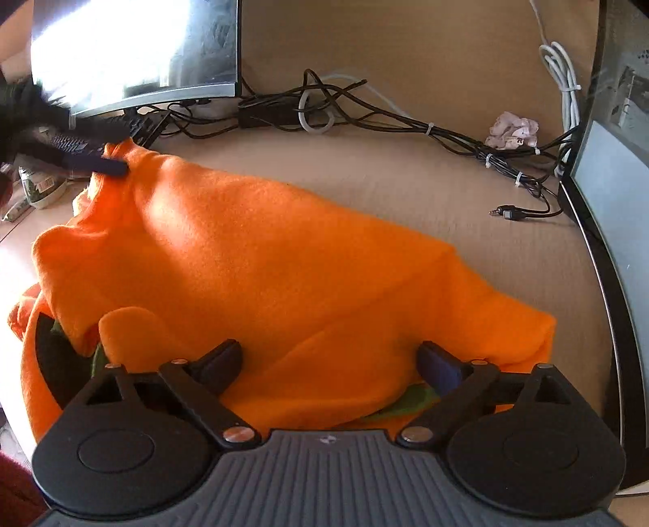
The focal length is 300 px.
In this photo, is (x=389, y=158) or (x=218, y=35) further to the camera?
(x=389, y=158)

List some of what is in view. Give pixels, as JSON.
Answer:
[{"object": "dark red sleeve", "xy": [12, 482]}]

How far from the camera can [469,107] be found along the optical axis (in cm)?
32.3

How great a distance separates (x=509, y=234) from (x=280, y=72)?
0.393 m

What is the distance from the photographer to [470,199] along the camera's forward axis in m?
0.273

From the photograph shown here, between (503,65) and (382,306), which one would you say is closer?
(382,306)

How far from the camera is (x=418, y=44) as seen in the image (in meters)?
0.291

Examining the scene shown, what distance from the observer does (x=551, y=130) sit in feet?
0.911

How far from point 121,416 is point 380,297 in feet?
0.328

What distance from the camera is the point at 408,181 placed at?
0.966ft

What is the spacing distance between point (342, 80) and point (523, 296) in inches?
14.34

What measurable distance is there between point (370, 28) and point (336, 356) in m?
0.409

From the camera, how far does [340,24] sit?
30.3cm

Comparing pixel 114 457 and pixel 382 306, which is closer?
pixel 114 457

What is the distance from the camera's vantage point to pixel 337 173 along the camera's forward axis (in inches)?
12.09

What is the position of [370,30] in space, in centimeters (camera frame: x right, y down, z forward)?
(5.4, -33.2, 29.9)

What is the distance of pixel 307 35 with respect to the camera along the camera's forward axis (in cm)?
32.8

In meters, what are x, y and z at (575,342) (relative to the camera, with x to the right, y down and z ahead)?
(0.176, 0.045, 0.160)
